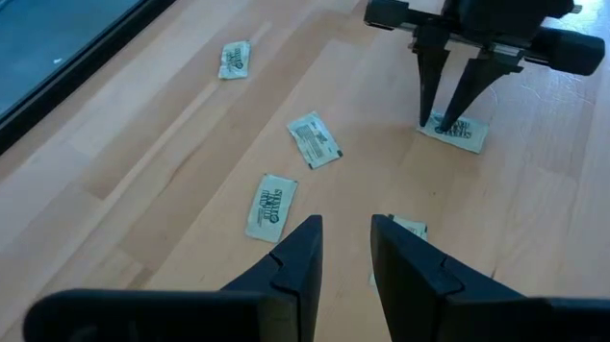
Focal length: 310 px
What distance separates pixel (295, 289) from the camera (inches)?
2.3 inches
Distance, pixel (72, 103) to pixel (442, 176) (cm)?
41.6 centimeters
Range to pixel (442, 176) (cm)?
28.5 centimeters
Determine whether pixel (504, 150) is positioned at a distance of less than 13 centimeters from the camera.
no
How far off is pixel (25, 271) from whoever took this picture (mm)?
271 millimeters
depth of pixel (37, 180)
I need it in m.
0.316 meters
